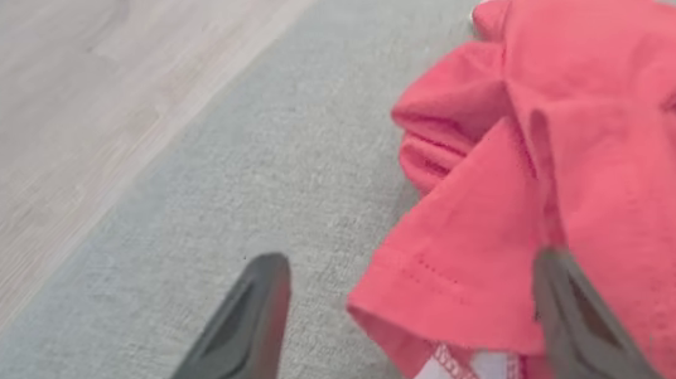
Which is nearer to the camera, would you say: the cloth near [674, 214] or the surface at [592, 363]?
The surface at [592, 363].

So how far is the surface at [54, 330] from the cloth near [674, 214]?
195mm.

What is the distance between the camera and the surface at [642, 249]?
103mm.

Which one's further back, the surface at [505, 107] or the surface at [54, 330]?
The surface at [54, 330].

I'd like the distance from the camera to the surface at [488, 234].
153mm.

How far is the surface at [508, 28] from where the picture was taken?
231mm.

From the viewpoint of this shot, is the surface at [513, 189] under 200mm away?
Yes.

